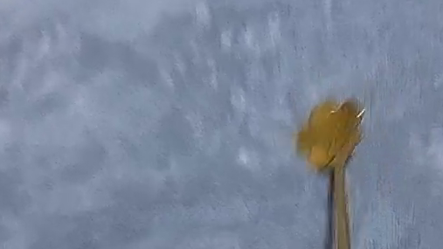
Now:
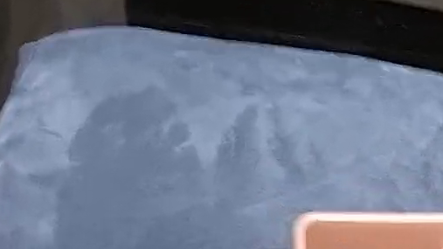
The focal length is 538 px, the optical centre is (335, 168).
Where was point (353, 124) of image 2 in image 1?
out of view
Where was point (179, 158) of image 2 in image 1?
out of view
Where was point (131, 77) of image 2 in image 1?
out of view
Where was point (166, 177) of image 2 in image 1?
out of view
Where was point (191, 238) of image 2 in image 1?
out of view
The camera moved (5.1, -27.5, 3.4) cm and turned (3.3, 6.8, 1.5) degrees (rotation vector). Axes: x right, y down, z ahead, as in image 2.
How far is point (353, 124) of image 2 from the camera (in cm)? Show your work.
Match in image 1: out of view, so can't triangulate
Depth by eye ≈ 39.2 cm
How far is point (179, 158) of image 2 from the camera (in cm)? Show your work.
Match in image 1: out of view, so can't triangulate
Depth by eye ≈ 35.0 cm
